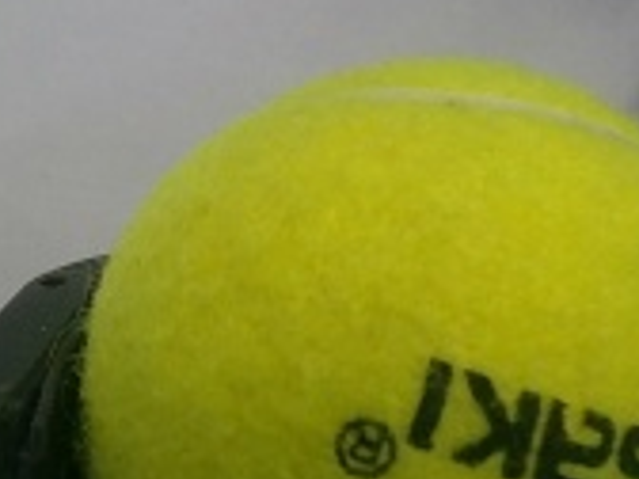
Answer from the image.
**Tell me if the ball at (435, 416) is nearer to the camera than 3.4 cm. Write 1 for yes and 0 for no.**
0

**ok so the spot at (135, 104) and the spot at (416, 5), which one is further away from the camera in this shot**
The spot at (416, 5) is the farther one.

**The spot at (112, 191) vs the spot at (290, 13): is the first one farther from the camera? Write 1 for yes and 0 for no.**
0

